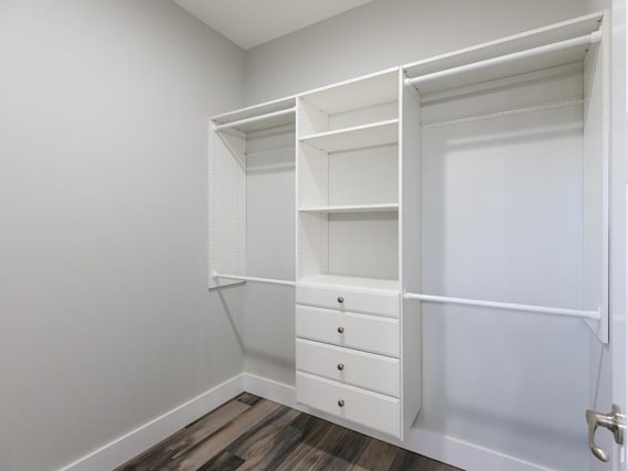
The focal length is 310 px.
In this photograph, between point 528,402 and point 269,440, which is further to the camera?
point 269,440

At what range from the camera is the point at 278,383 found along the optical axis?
240 centimetres

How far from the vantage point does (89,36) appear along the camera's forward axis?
5.49 feet

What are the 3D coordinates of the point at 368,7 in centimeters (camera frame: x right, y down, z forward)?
(35, -145, 197)

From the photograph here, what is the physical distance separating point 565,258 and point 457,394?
918 millimetres

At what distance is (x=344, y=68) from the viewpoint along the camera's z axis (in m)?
2.07

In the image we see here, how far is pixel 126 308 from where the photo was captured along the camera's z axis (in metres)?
1.84

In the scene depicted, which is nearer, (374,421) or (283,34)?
(374,421)

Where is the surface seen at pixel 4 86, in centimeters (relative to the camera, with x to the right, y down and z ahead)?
(-133, -64, 141)

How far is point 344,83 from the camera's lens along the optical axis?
66.2 inches

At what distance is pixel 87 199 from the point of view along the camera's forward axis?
1.67 metres

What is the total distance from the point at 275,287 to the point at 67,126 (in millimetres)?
1542

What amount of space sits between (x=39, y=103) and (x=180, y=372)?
5.54ft

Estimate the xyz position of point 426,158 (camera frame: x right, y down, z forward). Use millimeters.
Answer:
(654, -446, 1776)

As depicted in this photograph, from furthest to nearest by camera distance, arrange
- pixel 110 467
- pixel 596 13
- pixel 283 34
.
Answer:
pixel 283 34
pixel 110 467
pixel 596 13

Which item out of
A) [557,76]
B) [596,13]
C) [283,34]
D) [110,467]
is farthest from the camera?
[283,34]

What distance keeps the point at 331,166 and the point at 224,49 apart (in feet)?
4.11

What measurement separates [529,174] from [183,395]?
2.46 m

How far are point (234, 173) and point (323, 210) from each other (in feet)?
3.25

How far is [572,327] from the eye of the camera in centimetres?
143

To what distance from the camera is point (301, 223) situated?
192 centimetres

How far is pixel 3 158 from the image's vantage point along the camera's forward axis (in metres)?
1.41

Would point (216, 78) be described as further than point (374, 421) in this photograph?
Yes
